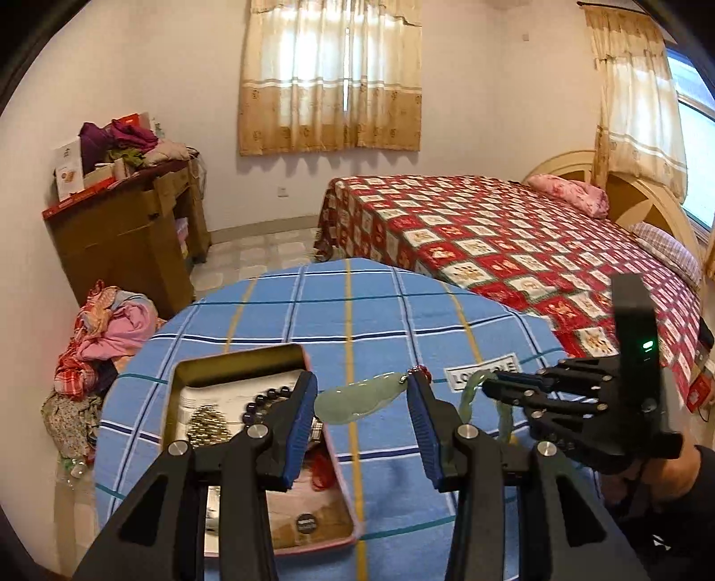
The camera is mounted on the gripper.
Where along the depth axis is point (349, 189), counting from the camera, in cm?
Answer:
107.6 cm.
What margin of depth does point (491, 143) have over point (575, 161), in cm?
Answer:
73.6 cm.
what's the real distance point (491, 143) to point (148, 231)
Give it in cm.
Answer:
292.0 cm.
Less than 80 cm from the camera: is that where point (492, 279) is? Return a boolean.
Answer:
True
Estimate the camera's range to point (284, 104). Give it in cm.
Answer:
154.4 cm.
